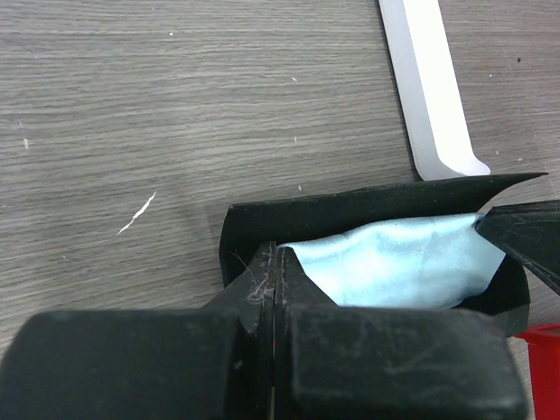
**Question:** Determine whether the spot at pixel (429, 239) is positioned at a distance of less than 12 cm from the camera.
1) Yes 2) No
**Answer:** 2)

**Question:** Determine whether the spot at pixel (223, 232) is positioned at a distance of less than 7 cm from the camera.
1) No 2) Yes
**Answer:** 1)

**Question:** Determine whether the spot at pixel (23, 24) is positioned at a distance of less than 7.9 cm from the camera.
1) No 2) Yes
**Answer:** 1)

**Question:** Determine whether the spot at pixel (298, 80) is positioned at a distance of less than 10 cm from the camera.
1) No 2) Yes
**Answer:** 1)

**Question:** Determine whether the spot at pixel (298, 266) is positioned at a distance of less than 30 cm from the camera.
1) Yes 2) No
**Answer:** 1)

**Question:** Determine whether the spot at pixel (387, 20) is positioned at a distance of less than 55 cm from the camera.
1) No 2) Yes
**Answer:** 2)

